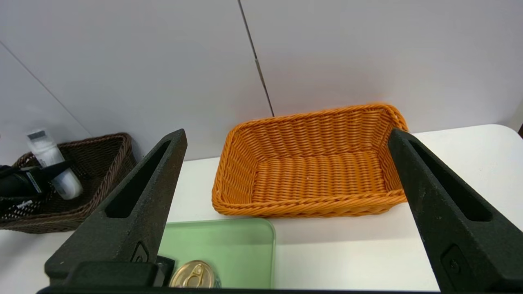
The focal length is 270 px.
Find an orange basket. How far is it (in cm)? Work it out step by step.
Pixel: (305, 168)
Endpoints: (308, 113), (311, 216)
Apparent span = √((311 − 308)² + (216 − 113)²) = 103 px
Actual span ≈ 18.0 cm
Distance = focal length × actual span ÷ apparent span = 270 × 18.0 ÷ 103 = 47.2 cm
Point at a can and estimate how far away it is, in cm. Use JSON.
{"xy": [195, 276], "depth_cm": 37.4}
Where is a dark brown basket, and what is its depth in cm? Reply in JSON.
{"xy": [100, 156], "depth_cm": 59.1}
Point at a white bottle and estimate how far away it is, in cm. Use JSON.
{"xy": [41, 142], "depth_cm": 49.8}
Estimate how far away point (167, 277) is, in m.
0.395
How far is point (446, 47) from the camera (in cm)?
38.6
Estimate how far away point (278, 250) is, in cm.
40.9
